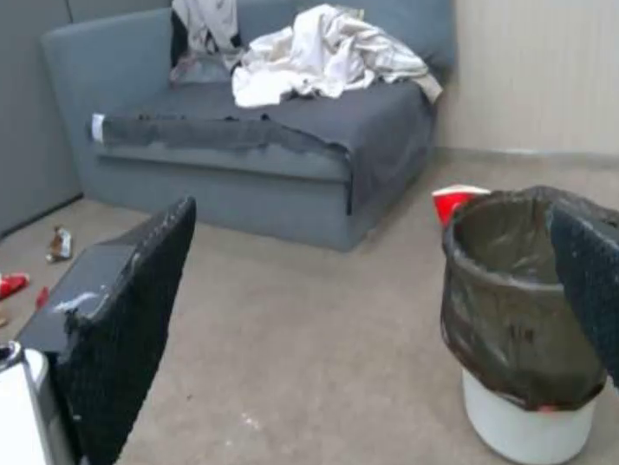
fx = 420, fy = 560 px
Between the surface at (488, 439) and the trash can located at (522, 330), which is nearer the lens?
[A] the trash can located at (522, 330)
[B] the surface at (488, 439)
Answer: A
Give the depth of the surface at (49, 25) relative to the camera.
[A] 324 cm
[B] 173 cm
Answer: B
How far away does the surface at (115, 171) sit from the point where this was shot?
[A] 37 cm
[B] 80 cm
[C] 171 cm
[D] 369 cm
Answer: C
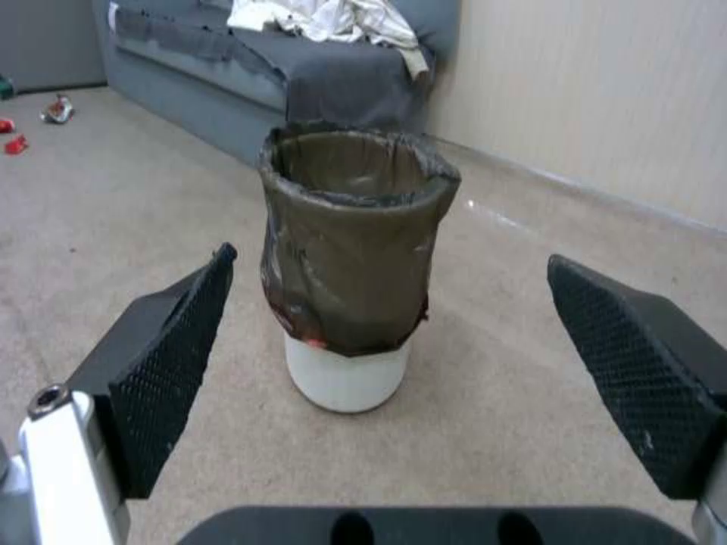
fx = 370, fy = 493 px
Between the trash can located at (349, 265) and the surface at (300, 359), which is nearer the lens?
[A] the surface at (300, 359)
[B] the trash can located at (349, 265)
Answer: B
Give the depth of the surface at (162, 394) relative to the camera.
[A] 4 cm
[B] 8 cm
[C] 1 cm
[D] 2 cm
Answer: B
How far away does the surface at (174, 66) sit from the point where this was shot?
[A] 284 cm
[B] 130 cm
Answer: B
